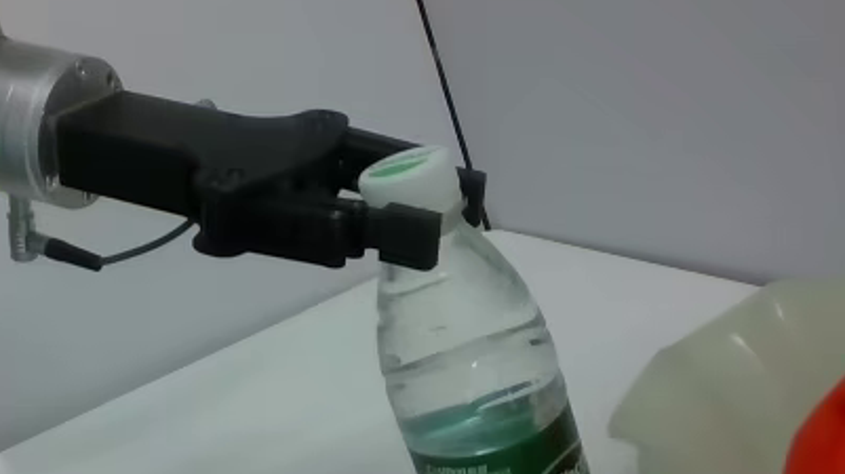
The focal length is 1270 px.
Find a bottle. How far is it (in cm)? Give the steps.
Position in the image: (475, 380)
Edges: (401, 428), (561, 374)
Size in the image = sqrt((561 - 401)^2 + (428 - 374)^2) = 169 px
True size ≈ 5.8 cm
Depth = focal length * true size / size in the image = 1270 * 5.8 / 169 = 43.6 cm
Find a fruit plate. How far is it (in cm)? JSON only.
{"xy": [713, 413], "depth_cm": 51.0}
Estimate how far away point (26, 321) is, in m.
0.873
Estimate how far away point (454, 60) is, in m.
0.903
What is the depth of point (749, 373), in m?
0.524
